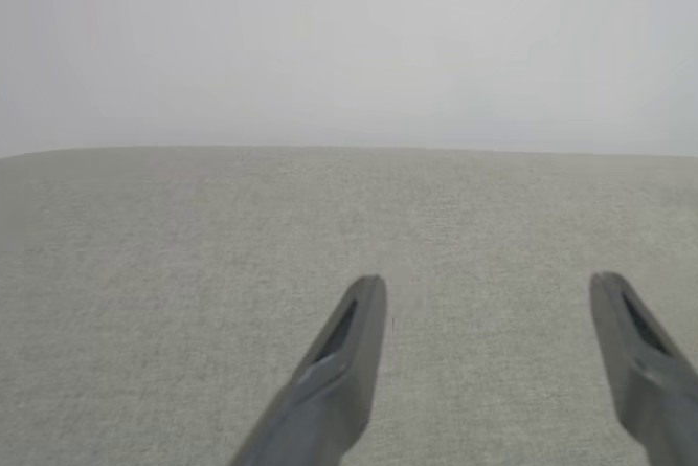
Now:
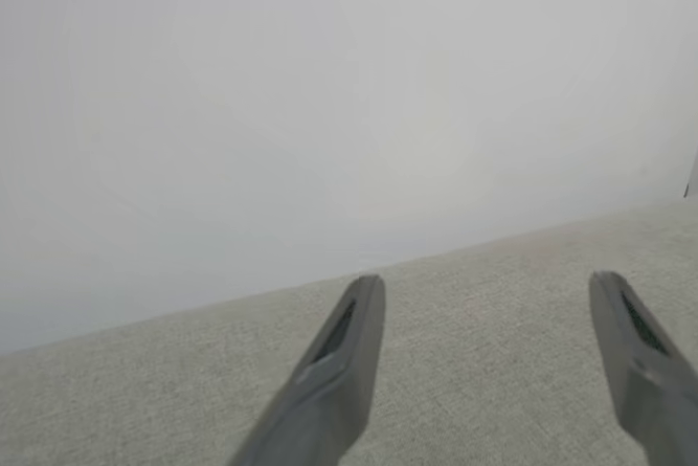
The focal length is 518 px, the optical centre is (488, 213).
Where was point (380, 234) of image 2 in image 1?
[545, 132]
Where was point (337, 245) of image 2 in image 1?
[515, 133]
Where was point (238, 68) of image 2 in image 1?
[481, 2]
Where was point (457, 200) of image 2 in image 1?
[606, 121]
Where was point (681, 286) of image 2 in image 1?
out of view
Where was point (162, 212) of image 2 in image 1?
[421, 85]
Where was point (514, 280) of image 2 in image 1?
[620, 157]
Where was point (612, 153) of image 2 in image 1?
out of view
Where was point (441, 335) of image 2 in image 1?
[566, 168]
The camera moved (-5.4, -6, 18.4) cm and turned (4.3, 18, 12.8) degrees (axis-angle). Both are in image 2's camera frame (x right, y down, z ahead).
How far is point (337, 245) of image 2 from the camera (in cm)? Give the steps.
Match in image 1: (515, 133)
Lens distortion: small
With the camera's turn undone = (515, 133) rotated by (-4.3, -18, -12.8) degrees = (336, 185)
Parallax in y = 185 - 245 = -60 px
Pixels from centre = 185 - 213 = -28 px
Depth = (focal length * move down - pixels from centre * move ahead) / parallax = (518 * (-6) - (-28) * 18.4) / (-60) = (-3108 - (-515.2)) / (-60) = -2592.8 / (-60) = 43.2 cm
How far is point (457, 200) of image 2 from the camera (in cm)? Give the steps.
Match in image 1: (606, 121)
Lens distortion: small
With the camera's turn undone = (606, 121) rotated by (-4.3, -18, -12.8) degrees = (424, 157)
Parallax in y = 157 - 200 = -43 px
Pixels from centre = 157 - 213 = -56 px
Depth = (focal length * move down - pixels from centre * move ahead) / parallax = (518 * (-6) - (-56) * 18.4) / (-43) = (-3108 - (-1030.4)) / (-43) = -2077.6 / (-43) = 48.3 cm
